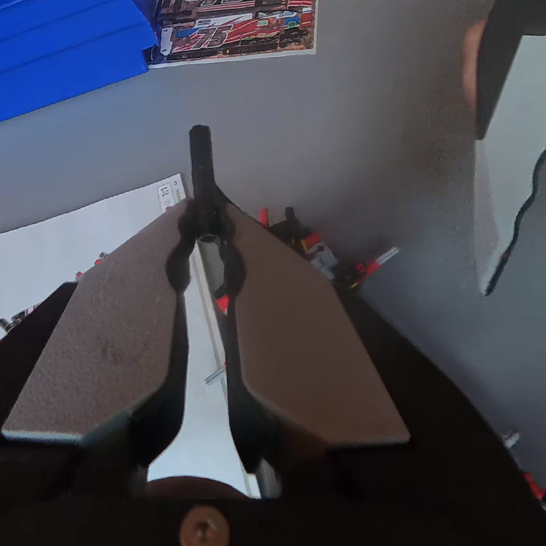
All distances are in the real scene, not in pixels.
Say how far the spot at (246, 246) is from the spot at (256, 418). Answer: 4.8 cm
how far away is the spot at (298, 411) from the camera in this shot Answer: 7.1 cm
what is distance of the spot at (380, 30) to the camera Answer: 34.2 cm
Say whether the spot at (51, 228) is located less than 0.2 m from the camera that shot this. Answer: no
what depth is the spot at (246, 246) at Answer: 10.8 cm
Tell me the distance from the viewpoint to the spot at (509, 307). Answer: 25.5 cm
